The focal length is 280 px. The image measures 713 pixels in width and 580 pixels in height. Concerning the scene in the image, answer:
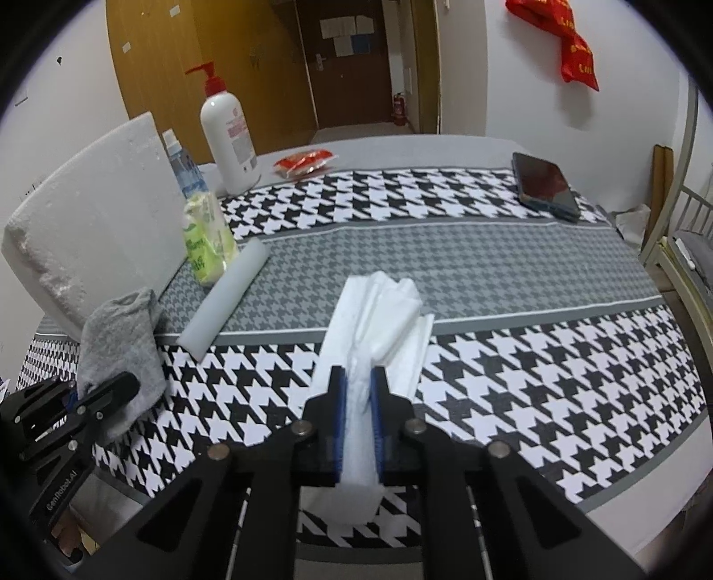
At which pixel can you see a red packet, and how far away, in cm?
(305, 161), 31.4 cm

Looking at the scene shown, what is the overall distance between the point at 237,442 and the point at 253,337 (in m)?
0.072

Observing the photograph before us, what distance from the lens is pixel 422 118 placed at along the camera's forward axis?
2.190 m

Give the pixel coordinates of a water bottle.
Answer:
(178, 161)

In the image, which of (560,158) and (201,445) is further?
(560,158)

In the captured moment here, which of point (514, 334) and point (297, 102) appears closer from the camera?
point (514, 334)

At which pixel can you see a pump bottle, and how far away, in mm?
(227, 130), 261 mm

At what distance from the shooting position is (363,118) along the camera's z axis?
3.103m

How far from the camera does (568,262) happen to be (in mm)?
184

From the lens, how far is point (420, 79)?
6.136 feet

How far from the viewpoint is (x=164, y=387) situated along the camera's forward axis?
138mm

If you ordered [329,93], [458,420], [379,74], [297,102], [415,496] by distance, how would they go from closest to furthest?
[415,496] → [458,420] → [297,102] → [379,74] → [329,93]

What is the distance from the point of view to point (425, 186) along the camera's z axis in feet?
0.906

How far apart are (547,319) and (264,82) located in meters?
2.282

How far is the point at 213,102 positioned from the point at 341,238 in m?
0.251

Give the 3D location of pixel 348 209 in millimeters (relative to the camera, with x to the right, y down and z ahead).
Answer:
(-9, -92, 258)

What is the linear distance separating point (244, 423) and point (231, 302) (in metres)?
0.090

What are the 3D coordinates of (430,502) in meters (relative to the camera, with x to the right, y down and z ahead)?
(0.016, 0.044, 0.047)

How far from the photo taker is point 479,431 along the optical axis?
0.390 feet

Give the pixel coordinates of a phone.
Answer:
(546, 185)

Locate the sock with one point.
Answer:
(120,339)

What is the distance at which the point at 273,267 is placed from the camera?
0.218 meters
